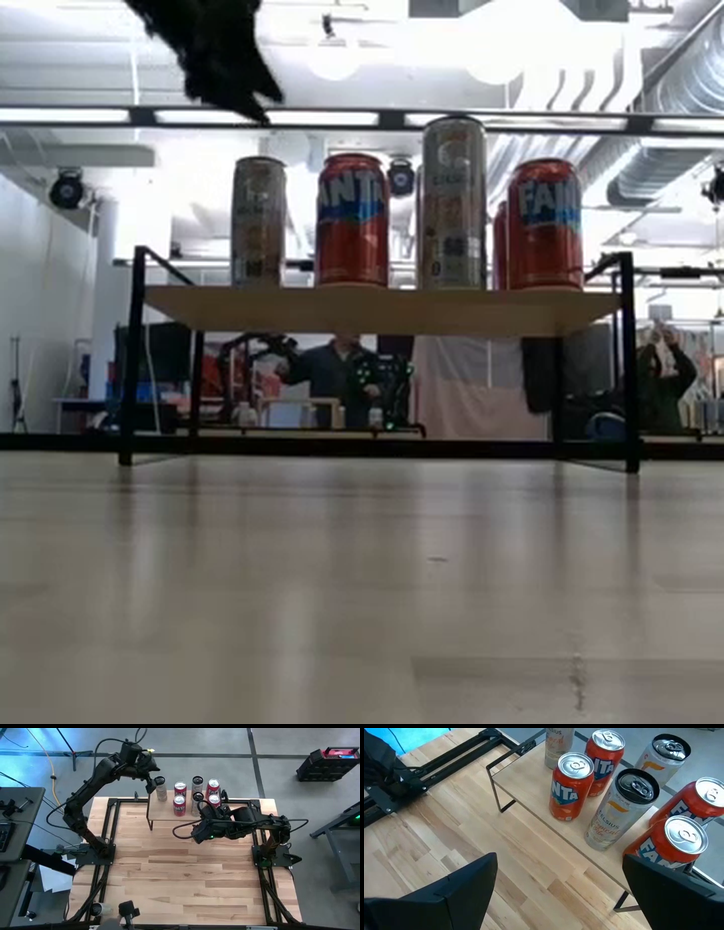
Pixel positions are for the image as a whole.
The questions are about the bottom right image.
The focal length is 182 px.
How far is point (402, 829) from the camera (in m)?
0.496
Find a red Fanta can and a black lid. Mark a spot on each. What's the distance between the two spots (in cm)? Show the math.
Red Fanta can: at (571, 787), depth ≈ 27.4 cm
Black lid: at (636, 787), depth ≈ 21.8 cm
Gap across the image ≈ 7.3 cm
Depth gap = 27.4 - 21.8 = 5.6 cm
Total distance = √(gap across the image² + depth gap²) = √(7.3² + 5.6²) = 9.2 cm
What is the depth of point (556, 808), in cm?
33.8
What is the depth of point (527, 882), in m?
0.453
